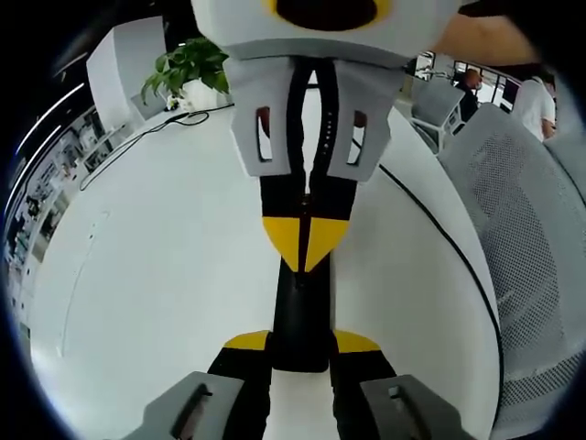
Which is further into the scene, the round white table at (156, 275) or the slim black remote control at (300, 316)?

the round white table

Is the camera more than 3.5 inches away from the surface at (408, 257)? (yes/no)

yes

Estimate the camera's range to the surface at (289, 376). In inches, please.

~4.3 inches

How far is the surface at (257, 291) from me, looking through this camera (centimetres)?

~14.7 centimetres

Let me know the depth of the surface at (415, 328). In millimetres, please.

~124 millimetres

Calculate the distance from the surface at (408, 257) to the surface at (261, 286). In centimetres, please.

~13.4 centimetres

